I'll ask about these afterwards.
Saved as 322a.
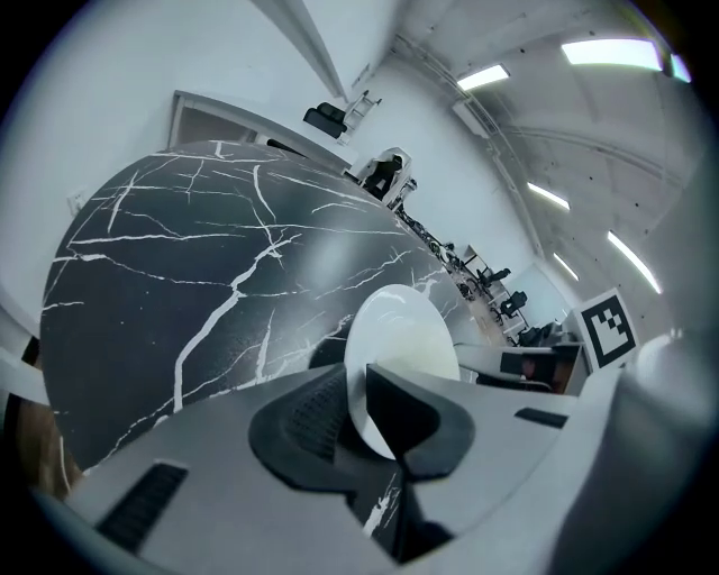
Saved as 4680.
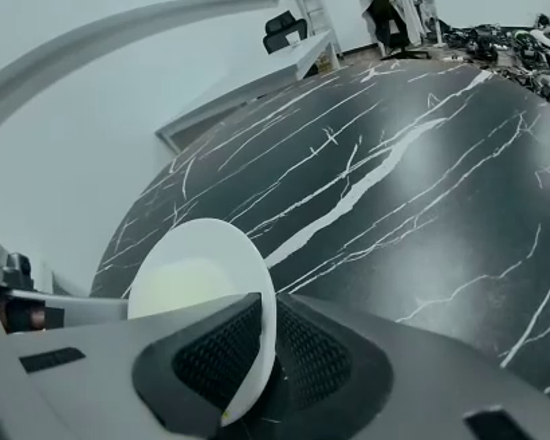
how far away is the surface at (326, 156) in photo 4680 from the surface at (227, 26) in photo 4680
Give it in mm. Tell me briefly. I'd say 2297 millimeters.
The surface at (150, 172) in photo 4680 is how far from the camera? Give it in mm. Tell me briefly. Approximately 1091 millimeters.
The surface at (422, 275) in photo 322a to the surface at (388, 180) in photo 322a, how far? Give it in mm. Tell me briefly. Somewhere around 2432 millimeters.
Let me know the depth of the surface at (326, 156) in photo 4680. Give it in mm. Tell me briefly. That's 230 millimeters.
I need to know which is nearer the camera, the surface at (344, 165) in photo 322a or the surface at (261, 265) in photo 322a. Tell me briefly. The surface at (261, 265) in photo 322a.
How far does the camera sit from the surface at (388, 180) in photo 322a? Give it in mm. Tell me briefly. The surface at (388, 180) in photo 322a sits about 2274 millimeters away.
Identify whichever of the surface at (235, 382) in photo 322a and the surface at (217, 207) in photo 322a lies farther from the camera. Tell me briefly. That's the surface at (217, 207) in photo 322a.
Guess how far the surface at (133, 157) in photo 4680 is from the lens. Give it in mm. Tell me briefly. Close to 992 millimeters.
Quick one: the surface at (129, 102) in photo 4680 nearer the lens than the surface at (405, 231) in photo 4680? No
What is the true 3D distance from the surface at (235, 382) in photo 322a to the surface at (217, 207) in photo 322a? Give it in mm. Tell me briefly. Around 185 millimeters.
